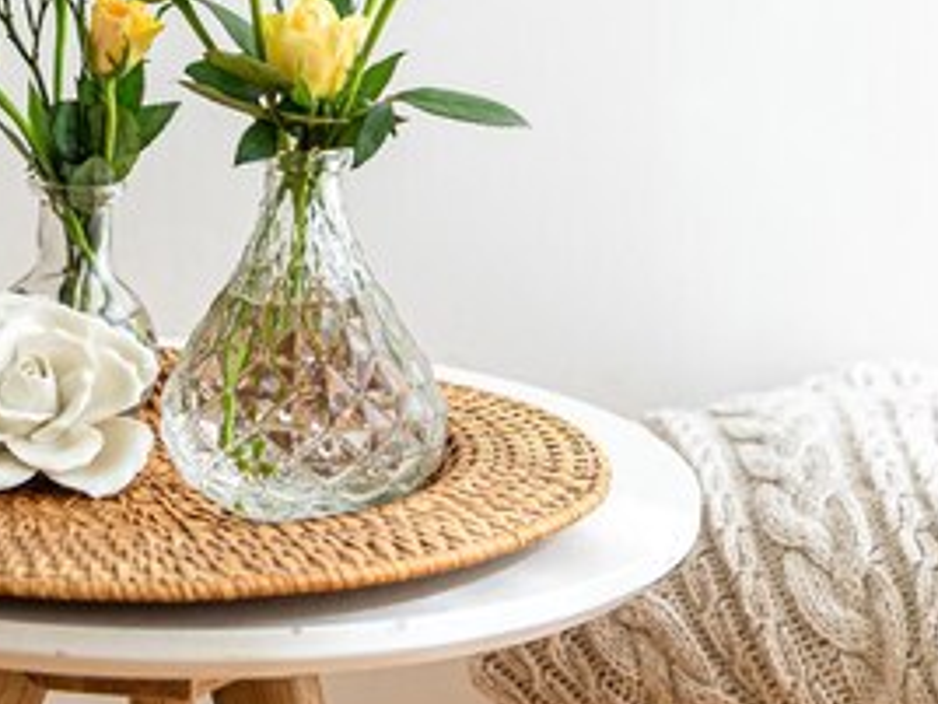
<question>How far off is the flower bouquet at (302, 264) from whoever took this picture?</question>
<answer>4.4 ft</answer>
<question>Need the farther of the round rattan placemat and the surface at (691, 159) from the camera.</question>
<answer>the surface at (691, 159)</answer>
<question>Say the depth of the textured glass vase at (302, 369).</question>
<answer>4.4 ft</answer>
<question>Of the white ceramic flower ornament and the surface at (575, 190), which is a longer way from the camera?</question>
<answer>the surface at (575, 190)</answer>
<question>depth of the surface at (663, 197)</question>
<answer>5.7 ft</answer>
